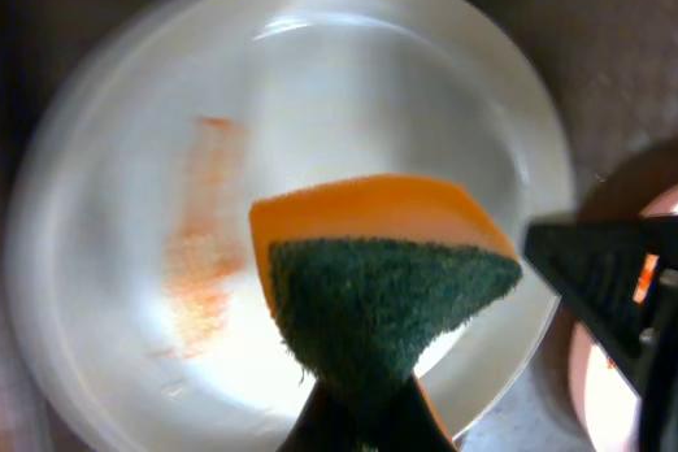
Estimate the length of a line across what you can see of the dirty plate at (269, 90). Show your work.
Real span ≈ 20.3 cm
Edges: (35, 373), (477, 13)
Span in pixels = √((477 - 35)² + (373 - 13)²) = 570 px
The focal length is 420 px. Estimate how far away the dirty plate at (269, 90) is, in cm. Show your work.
Distance from the camera = focal length × real span / span in pixels = 420 × 20.3 / 570 = 15.0 cm
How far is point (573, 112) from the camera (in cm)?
19.2
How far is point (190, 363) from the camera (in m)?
0.155
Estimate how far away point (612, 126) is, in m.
0.203
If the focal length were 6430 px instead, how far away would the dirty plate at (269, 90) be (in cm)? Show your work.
Distance from the camera = focal length × real span / span in pixels = 6430 × 20.3 / 570 = 229.0 cm
